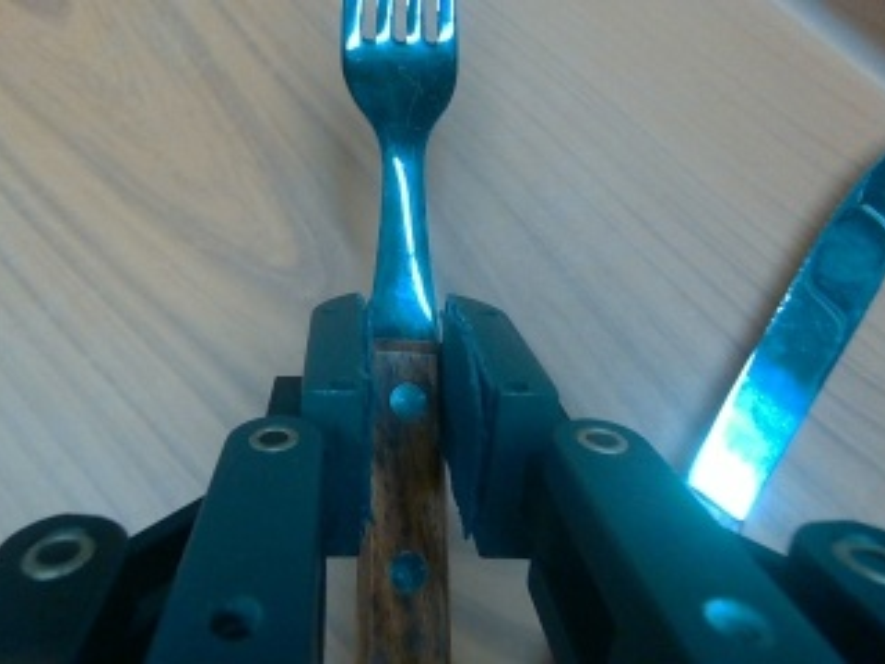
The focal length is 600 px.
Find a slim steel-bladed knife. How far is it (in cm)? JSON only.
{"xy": [842, 269], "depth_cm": 12.7}
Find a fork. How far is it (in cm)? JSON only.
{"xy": [399, 67], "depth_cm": 9.9}
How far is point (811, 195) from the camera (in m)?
0.136
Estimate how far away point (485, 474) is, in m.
0.079
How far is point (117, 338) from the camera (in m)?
0.133
